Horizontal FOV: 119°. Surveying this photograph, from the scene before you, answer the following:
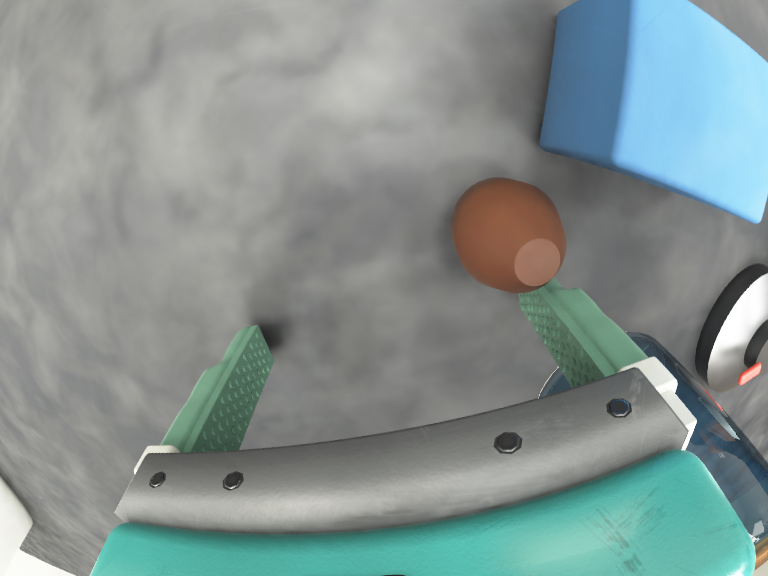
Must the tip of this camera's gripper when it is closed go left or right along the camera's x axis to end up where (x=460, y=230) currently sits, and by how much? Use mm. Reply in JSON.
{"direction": "right", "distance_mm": 23}

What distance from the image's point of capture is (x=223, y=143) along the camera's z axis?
128mm

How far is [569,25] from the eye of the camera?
9.6 centimetres

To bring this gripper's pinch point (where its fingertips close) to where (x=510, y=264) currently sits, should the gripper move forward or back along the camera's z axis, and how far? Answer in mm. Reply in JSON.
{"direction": "back", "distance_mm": 55}

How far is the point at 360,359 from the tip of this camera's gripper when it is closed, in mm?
29

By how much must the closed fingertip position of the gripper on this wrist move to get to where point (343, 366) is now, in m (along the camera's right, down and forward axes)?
(-0.021, 0.025, 0.018)

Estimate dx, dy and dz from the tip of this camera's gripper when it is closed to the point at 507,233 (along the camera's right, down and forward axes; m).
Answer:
(0.033, -0.027, -0.055)

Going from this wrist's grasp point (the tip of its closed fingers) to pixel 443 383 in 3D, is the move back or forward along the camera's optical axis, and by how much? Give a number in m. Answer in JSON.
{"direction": "forward", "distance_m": 0.023}

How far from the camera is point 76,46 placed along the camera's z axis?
0.102m

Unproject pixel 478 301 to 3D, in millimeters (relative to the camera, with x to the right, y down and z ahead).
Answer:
(41, 6, 156)

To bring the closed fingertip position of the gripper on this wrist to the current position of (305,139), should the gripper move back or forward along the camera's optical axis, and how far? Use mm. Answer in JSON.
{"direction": "back", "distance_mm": 24}

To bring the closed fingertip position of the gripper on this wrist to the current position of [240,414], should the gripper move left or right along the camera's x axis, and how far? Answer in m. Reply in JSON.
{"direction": "left", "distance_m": 0.052}

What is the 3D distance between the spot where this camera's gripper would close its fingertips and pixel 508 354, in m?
0.063

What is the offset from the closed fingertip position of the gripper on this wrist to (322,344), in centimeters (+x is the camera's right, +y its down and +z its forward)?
(-2.9, 1.4, 1.3)

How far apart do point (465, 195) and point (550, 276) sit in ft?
0.140

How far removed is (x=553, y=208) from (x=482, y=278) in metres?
0.032

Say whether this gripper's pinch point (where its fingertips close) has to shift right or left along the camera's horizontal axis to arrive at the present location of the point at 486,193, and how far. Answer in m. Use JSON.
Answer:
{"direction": "right", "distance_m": 0.030}

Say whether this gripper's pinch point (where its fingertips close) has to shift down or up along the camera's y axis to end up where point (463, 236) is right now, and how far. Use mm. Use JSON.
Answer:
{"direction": "up", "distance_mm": 28}

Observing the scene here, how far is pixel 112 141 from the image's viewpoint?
0.407 feet
